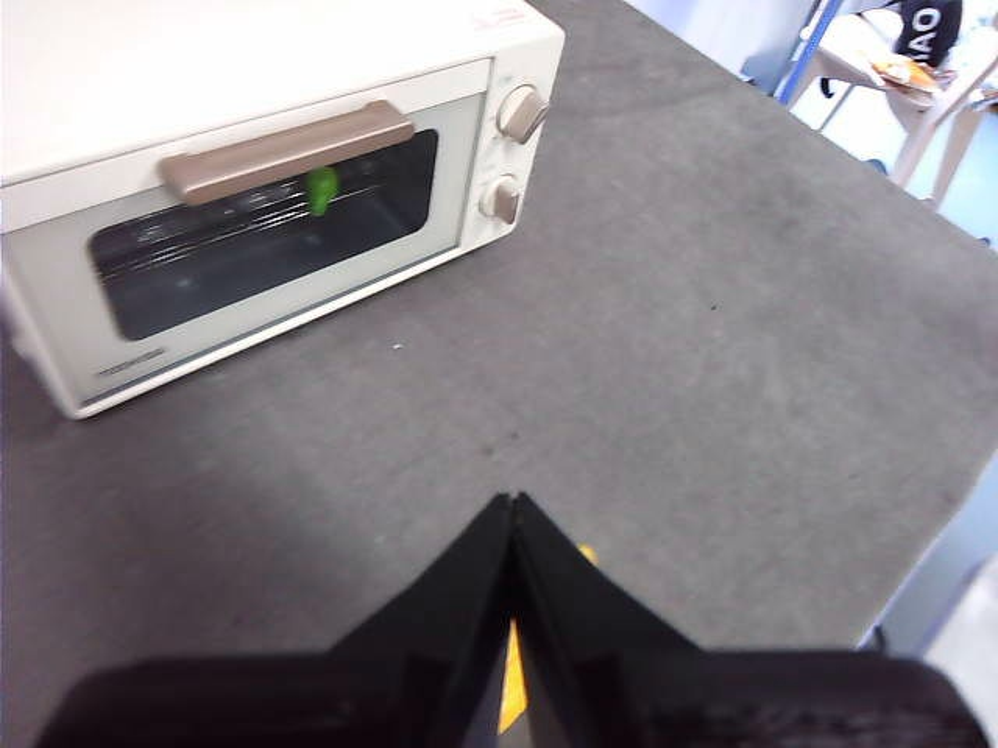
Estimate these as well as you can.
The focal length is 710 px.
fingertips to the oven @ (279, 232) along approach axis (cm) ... 33.9
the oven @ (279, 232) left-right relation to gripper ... left
